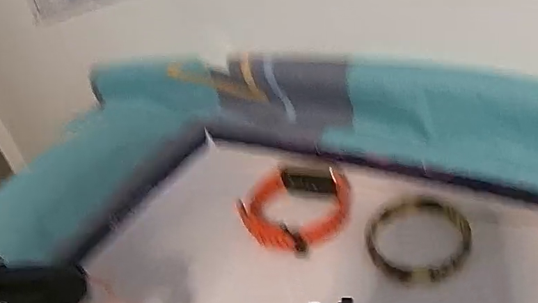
| depth reading for the orange watch seen at (314, 182) | 0.285 meters |
| breadth of the orange watch seen at (314, 182) | 0.070 meters |
